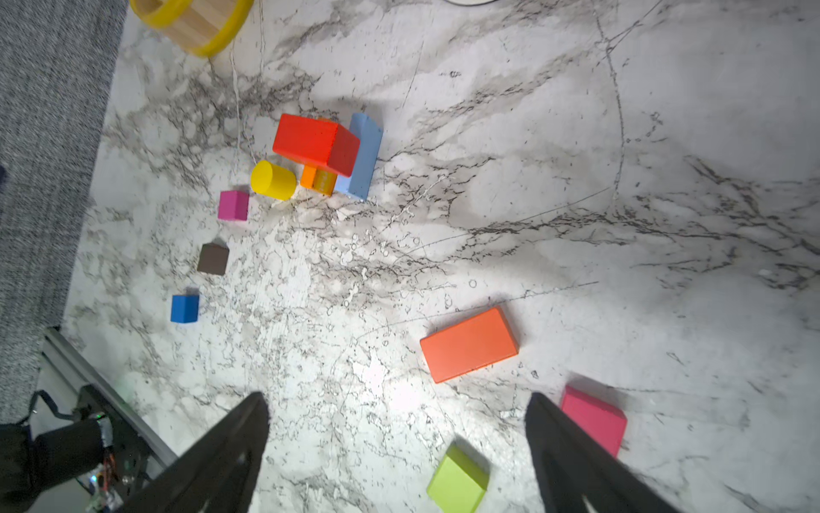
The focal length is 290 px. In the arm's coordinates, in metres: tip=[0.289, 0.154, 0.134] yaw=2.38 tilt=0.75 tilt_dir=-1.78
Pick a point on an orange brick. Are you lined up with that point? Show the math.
Orange brick: at (470, 344)
Where the gripper would land if lowered straight down: (466, 351)
Offset right in the picture ≈ 0.002 m
Offset up in the picture ≈ 0.003 m
Picture right, in the arm's axes = (cos(yaw), sin(yaw)) = (cos(2.38), sin(2.38)) = (-0.724, 0.690)
Picture up, in the arm's axes = (-sin(yaw), cos(yaw)) = (-0.690, -0.724)
Move = offset right × picture right + offset up × picture up = 0.002 × (-0.724, 0.690) + 0.003 × (-0.690, -0.724) = (-0.004, -0.001) m
Goal = tip + move = (0.289, 0.154) + (-0.004, -0.001) = (0.285, 0.153) m
Length of the move = √((-0.004)² + (-0.001)²) = 0.004 m
Lined up (within 0.02 m)? 0.004 < 0.02, so yes
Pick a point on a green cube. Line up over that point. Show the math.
Green cube: at (458, 482)
Where the gripper would land if lowered straight down: (466, 351)
Offset right in the picture ≈ -0.009 m
Offset up in the picture ≈ -0.078 m
Picture right, in the arm's axes = (cos(yaw), sin(yaw)) = (cos(2.38), sin(2.38)) = (-0.724, 0.690)
Picture up, in the arm's axes = (-sin(yaw), cos(yaw)) = (-0.690, -0.724)
Move = offset right × picture right + offset up × picture up = -0.009 × (-0.724, 0.690) + (-0.078) × (-0.690, -0.724) = (0.060, 0.050) m
Goal = tip + move = (0.289, 0.154) + (0.060, 0.050) = (0.349, 0.204) m
Length of the move = √(0.060² + 0.050²) = 0.078 m
Already lined up (within 0.02 m)? 0.078 ≥ 0.02, so no
